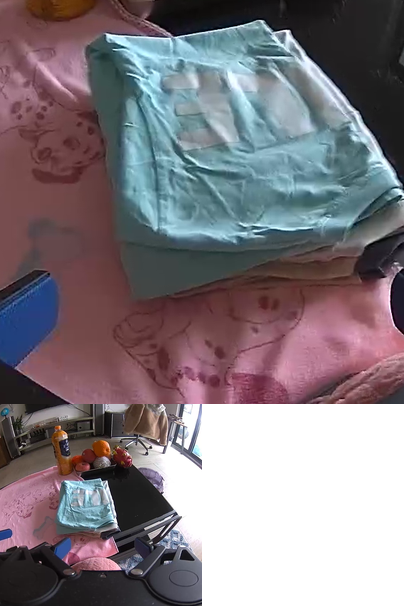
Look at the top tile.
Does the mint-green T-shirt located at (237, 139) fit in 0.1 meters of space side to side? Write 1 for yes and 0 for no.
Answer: 0
